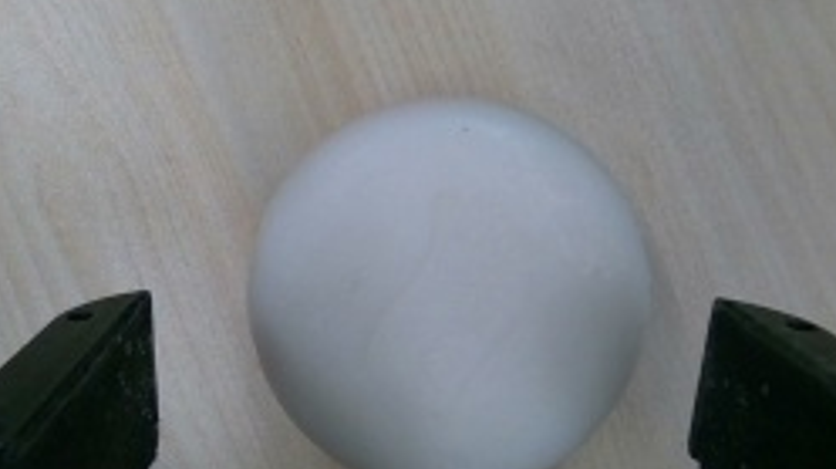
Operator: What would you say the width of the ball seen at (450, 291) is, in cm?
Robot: 6.3 centimeters
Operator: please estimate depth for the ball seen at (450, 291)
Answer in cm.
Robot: 11.5 centimeters
